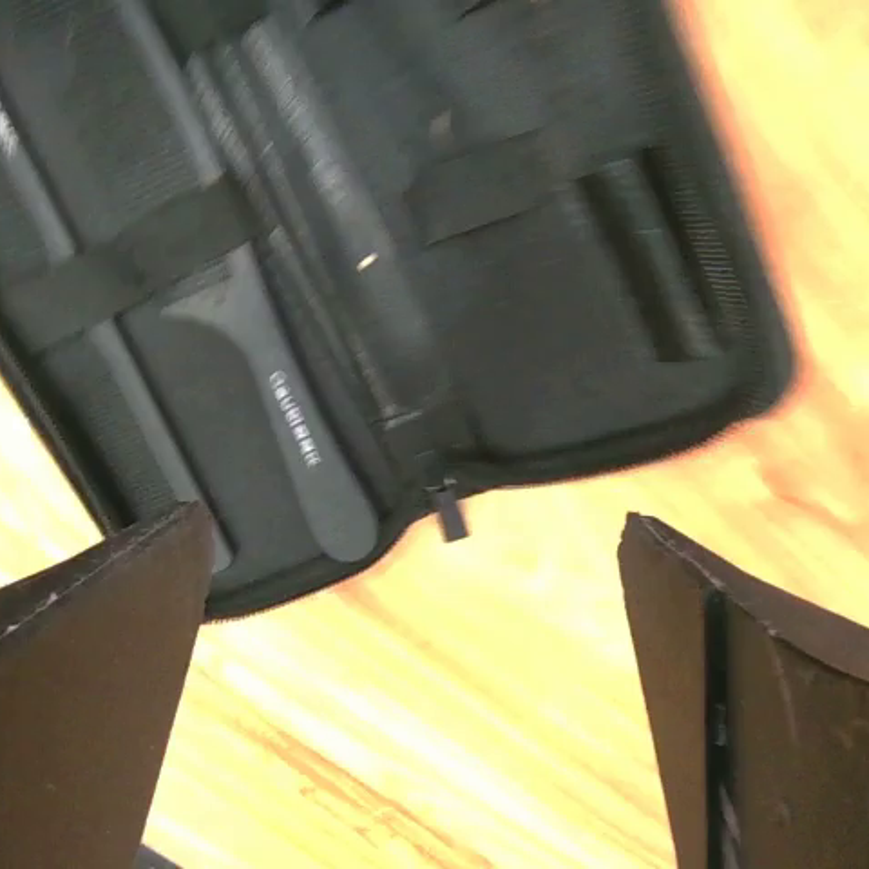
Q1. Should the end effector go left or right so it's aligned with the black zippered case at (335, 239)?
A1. Left.

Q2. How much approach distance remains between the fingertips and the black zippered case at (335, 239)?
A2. 10.2 centimeters or so.

